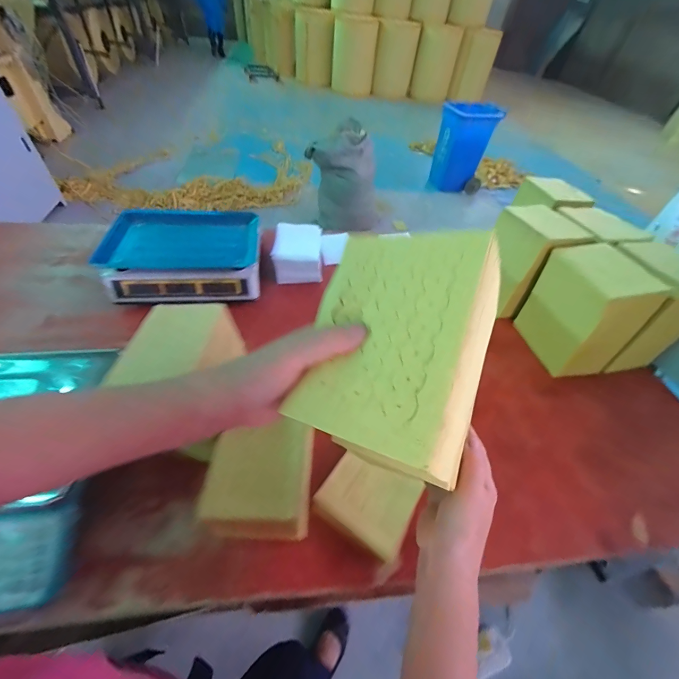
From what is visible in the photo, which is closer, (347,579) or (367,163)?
(347,579)

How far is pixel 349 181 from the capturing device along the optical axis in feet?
7.466

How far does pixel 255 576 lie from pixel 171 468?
0.191m

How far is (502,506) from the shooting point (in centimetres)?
47.8

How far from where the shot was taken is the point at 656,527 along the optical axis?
47.3cm

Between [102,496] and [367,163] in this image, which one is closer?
[102,496]

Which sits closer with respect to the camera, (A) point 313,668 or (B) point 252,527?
(B) point 252,527

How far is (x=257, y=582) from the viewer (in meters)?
0.408

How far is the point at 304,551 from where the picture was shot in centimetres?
42.9

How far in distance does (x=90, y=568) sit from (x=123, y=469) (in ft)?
0.397

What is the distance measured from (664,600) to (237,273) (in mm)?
1672

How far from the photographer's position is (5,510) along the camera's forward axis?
0.331m

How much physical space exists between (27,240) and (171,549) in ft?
2.931

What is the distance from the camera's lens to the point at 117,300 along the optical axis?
65.4cm

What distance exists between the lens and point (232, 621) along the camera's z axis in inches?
39.55

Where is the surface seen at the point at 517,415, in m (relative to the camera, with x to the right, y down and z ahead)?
(0.330, 0.142, 0.579)

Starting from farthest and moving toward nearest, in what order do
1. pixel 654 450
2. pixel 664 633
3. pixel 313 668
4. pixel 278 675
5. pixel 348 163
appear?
pixel 348 163, pixel 664 633, pixel 313 668, pixel 278 675, pixel 654 450

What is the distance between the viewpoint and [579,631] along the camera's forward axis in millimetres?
1002

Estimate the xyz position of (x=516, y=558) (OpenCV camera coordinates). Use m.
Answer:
(0.247, 0.307, 0.435)

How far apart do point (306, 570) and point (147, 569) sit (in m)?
0.202

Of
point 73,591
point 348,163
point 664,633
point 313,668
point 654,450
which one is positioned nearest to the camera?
point 73,591

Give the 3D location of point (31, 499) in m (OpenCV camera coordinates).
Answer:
(-0.328, 0.170, 0.332)

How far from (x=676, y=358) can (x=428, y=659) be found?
2.647 feet
